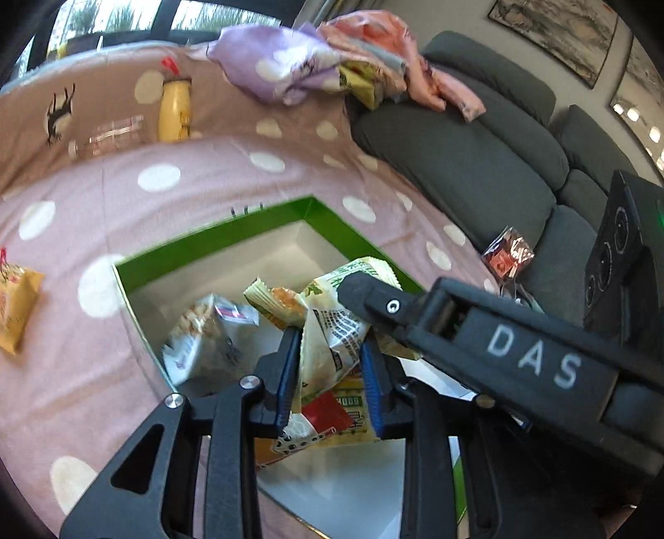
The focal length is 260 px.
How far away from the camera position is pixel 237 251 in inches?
8.59

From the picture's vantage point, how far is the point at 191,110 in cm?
36.1

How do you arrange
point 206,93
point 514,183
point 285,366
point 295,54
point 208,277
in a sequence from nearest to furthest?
point 285,366 → point 208,277 → point 206,93 → point 295,54 → point 514,183

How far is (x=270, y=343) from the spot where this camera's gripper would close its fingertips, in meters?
0.092

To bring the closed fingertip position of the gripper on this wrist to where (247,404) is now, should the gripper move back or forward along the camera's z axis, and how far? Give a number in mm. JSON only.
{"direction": "back", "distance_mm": 64}

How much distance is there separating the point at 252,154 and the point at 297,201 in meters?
0.254

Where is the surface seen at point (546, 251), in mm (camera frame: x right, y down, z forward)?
(618, -58, 544)

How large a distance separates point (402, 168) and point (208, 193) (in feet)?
1.803

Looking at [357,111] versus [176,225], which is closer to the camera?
[176,225]

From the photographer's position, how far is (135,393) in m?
0.128

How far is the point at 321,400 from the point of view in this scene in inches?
5.79

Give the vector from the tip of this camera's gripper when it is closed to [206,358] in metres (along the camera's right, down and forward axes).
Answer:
(-0.077, 0.019, 0.004)

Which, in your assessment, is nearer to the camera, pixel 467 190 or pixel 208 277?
pixel 208 277

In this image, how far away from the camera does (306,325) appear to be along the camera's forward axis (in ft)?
0.338

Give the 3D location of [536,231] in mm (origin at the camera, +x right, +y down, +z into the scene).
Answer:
(579, -115, 549)

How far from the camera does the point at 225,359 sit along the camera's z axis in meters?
0.148

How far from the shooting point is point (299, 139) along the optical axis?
0.566 m

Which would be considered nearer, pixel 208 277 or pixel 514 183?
pixel 208 277

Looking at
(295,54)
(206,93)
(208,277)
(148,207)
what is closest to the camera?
(208,277)

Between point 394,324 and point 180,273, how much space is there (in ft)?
0.547

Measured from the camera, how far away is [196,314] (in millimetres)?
144

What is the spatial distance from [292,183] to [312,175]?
6.9cm

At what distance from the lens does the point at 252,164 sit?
1.273 feet

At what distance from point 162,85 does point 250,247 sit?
42.5 centimetres

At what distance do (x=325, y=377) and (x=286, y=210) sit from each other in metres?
0.174

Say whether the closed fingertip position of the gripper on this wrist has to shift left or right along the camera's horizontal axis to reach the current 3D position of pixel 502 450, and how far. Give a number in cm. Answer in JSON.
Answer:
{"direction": "right", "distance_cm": 4.6}

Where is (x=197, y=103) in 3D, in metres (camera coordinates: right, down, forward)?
(-0.269, -0.333, 0.372)
